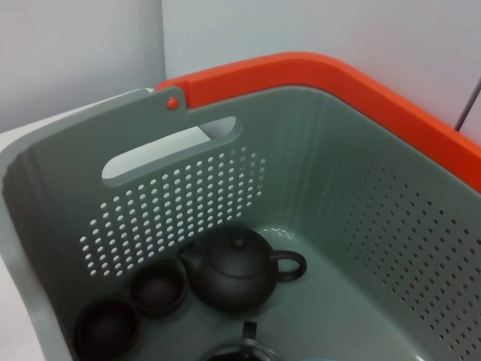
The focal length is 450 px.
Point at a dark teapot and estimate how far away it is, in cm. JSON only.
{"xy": [231, 266], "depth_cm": 35.3}
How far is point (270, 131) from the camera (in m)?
0.367
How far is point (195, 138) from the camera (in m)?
0.553
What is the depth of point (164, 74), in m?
0.665
